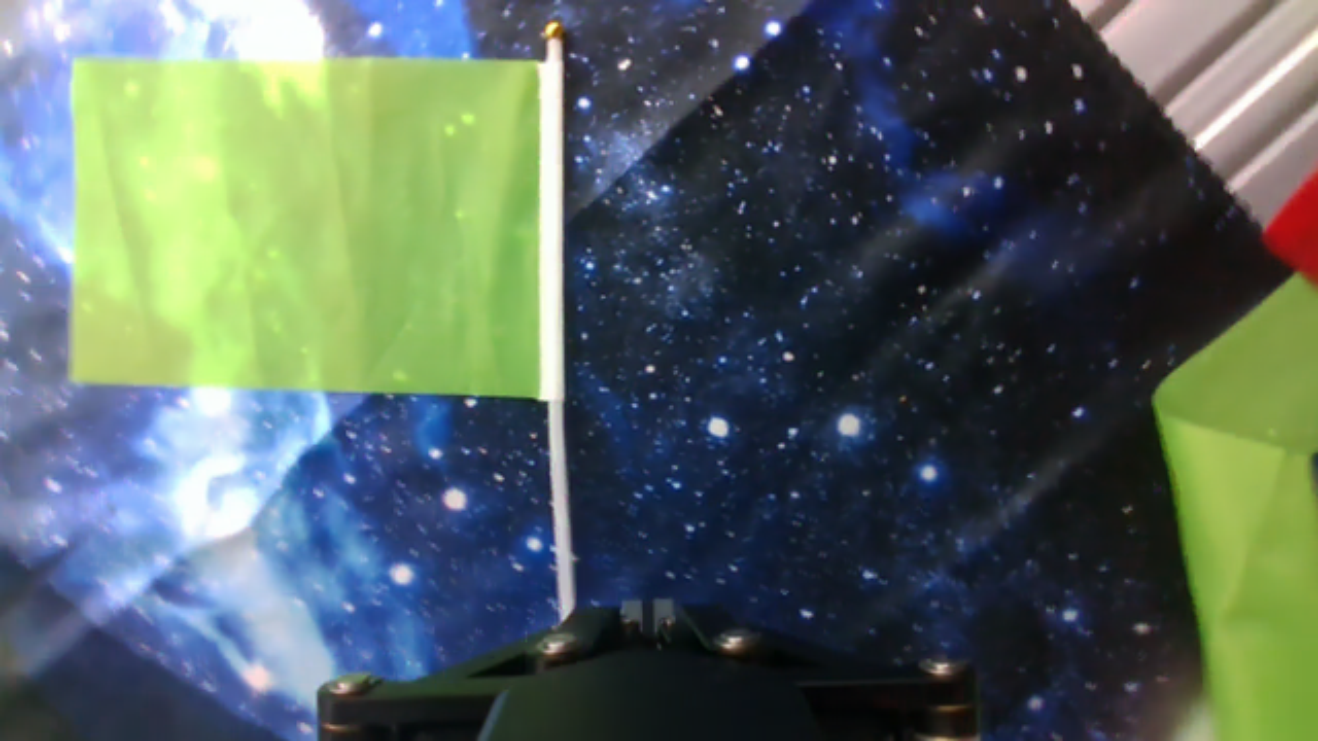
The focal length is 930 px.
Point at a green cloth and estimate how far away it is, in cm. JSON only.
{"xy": [309, 227], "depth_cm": 38.7}
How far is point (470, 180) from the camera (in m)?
0.383
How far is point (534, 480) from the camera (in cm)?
38.7
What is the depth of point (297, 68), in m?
0.385
